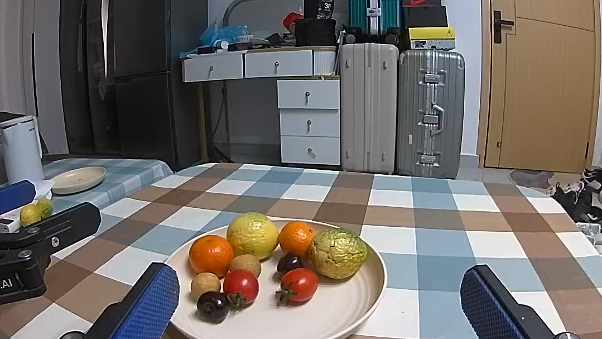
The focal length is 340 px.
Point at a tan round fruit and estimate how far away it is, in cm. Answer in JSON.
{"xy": [246, 262], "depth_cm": 30.1}
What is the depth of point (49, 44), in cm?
246.8
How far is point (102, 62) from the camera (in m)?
2.351
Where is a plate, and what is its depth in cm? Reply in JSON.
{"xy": [268, 330], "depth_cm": 24.9}
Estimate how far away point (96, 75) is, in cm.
239.5
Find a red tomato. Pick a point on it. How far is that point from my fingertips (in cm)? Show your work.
Where the fingertips would meet: at (322, 267), depth ≈ 12.9 cm
Red tomato: at (299, 282), depth ≈ 27.6 cm
Forward = object depth - fingertip depth = 27.6 - 12.9 = 14.7 cm
Right of the fingertips ≈ -1.8 cm
Down from the fingertips ≈ 5.4 cm
Distance = √(forward² + right² + down²) = √(14.7² + (-1.8)² + 5.4²) = 15.8 cm
